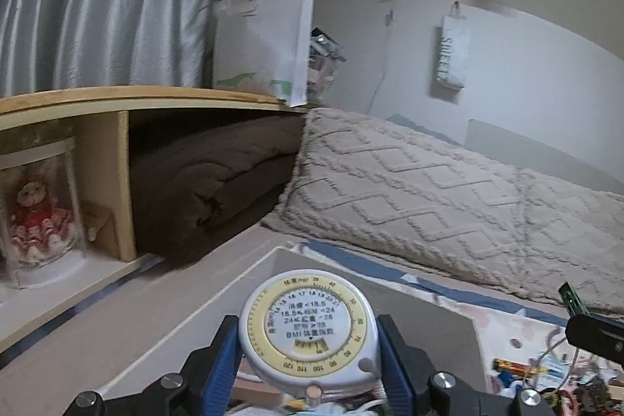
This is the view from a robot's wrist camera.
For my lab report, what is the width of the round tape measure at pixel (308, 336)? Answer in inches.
2

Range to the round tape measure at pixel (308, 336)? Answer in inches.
4

